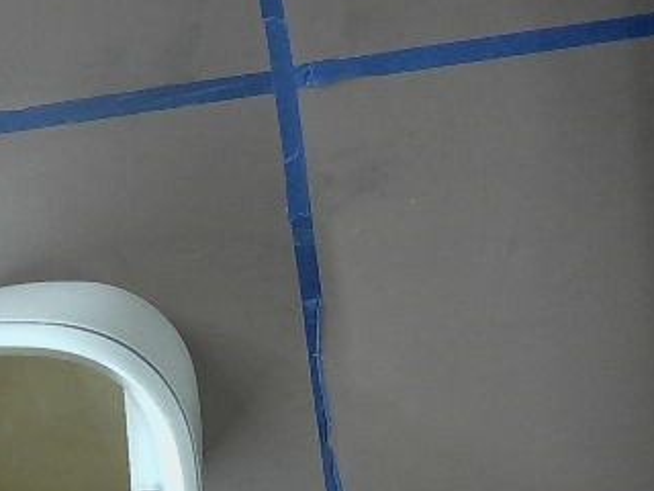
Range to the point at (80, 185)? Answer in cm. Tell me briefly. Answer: Maybe 43 centimetres.
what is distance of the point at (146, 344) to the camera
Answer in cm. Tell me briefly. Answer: Close to 34 centimetres.
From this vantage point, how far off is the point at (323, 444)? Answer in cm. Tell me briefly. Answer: 46 centimetres or so.
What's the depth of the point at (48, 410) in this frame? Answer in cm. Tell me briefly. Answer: Maybe 43 centimetres.
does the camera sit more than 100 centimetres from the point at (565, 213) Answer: No.
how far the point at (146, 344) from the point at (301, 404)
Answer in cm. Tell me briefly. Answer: It comes to 13 centimetres.
